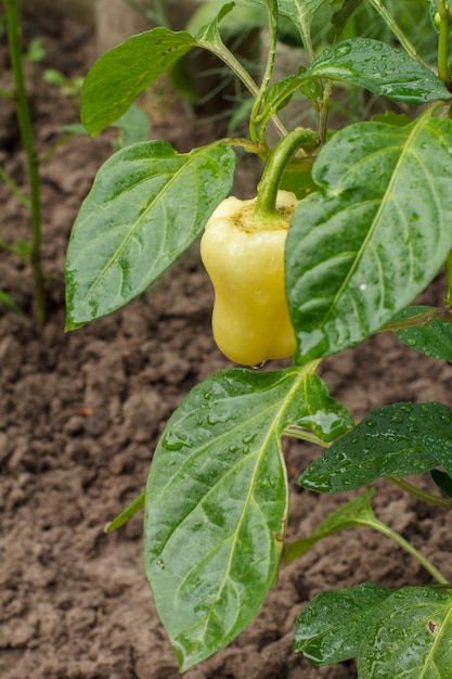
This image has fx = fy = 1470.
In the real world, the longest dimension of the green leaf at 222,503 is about 135 mm.
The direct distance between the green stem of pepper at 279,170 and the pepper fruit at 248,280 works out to 52 mm.
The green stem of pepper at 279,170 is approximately 8 mm in width.
